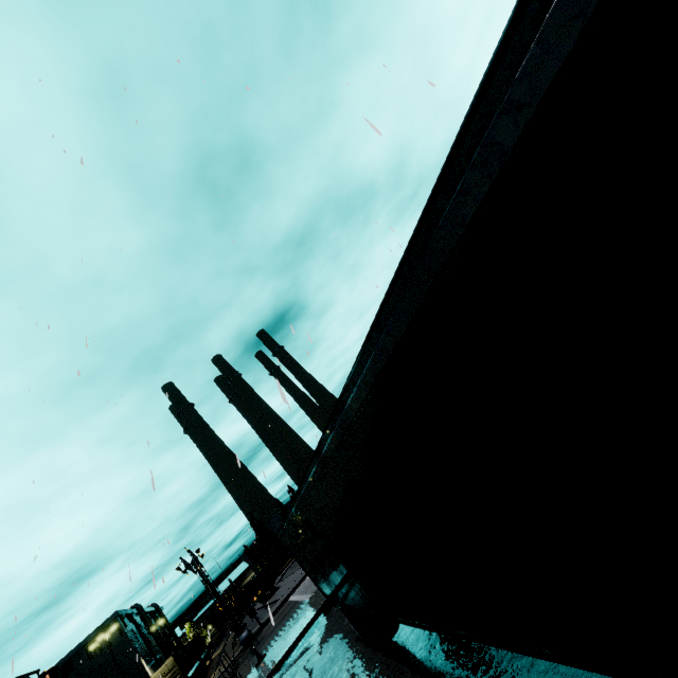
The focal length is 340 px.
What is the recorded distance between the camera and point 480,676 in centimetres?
536

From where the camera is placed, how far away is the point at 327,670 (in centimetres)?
1090

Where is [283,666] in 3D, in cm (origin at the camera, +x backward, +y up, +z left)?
(-1516, -1466, 249)

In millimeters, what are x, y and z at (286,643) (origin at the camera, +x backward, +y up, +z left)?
(-16547, -14866, 2560)

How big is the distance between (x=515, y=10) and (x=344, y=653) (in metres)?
14.7

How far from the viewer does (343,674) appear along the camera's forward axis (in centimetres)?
965

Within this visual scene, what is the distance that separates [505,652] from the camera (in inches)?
209

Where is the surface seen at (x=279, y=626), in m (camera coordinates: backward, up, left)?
(-24.55, -20.83, 4.33)

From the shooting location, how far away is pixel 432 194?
5.13 feet

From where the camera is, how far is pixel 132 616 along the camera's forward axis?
61594 mm

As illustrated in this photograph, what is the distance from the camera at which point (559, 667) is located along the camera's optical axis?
4352mm

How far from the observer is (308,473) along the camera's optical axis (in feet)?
17.8

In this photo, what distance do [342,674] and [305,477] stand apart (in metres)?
8.35

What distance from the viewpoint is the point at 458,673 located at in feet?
19.1

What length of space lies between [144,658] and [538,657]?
79.1 metres

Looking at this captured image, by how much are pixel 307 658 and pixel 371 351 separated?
16.3 metres

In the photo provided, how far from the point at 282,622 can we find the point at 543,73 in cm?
3248
